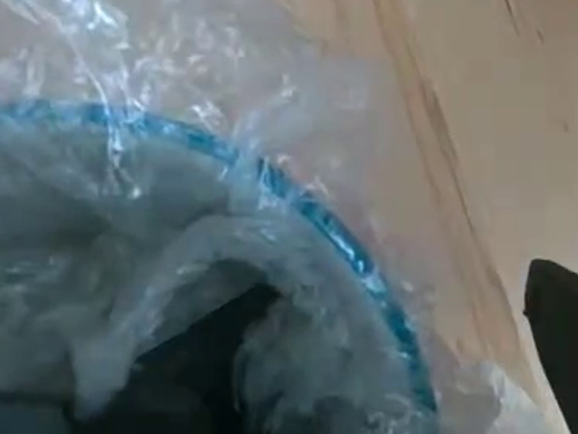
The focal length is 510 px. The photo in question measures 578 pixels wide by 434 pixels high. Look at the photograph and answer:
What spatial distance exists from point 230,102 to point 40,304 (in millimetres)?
70

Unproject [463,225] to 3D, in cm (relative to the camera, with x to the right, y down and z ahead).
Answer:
(5.5, 0.3, 15.7)

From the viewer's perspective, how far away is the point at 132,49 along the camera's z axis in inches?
5.91

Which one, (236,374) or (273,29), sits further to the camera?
(273,29)

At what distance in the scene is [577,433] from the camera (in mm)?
81

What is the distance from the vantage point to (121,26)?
151 millimetres

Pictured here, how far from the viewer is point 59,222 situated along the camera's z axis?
0.13m

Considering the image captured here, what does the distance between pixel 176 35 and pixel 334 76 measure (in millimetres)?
48

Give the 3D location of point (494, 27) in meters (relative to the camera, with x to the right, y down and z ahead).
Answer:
(0.067, -0.062, 0.158)

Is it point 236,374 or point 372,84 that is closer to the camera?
point 236,374

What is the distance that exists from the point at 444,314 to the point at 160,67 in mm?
111

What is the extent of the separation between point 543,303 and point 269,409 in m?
0.05

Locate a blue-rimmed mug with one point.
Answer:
[336,244]

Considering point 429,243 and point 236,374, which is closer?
point 236,374

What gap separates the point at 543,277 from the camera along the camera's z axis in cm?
9.2

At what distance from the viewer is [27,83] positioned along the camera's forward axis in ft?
0.48

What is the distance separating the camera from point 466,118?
0.518 feet

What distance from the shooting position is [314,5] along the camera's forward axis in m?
0.16
